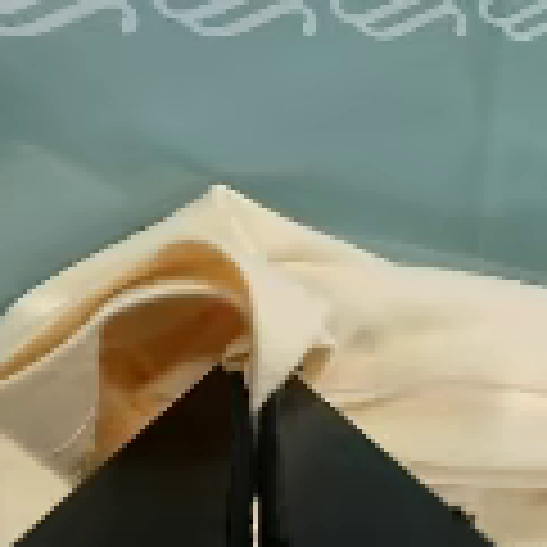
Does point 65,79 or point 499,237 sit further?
point 499,237

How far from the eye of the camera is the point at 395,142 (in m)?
0.21

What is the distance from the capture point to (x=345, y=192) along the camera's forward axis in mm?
204

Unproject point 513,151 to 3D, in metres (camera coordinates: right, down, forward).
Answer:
(0.050, -0.025, 0.225)

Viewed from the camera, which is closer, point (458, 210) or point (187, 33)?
point (187, 33)

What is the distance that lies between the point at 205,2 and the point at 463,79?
0.06 meters

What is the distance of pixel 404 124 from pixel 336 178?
1.8 centimetres

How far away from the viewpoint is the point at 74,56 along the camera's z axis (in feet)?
0.55

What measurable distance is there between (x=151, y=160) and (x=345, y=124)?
0.130 feet

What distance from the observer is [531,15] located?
216mm

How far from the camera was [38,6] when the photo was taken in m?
0.16

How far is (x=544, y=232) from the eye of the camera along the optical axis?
0.24 metres

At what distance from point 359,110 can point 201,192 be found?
35mm

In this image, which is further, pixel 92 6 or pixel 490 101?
pixel 490 101

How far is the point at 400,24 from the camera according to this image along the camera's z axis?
0.20m

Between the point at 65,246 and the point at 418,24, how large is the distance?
78 mm

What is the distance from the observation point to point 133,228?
7.16 inches

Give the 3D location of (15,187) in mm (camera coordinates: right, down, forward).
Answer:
(-40, -13, 170)

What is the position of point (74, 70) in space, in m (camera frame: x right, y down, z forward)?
(-0.031, -0.032, 0.170)

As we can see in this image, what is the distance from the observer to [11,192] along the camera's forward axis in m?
0.17

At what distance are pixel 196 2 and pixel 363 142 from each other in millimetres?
44
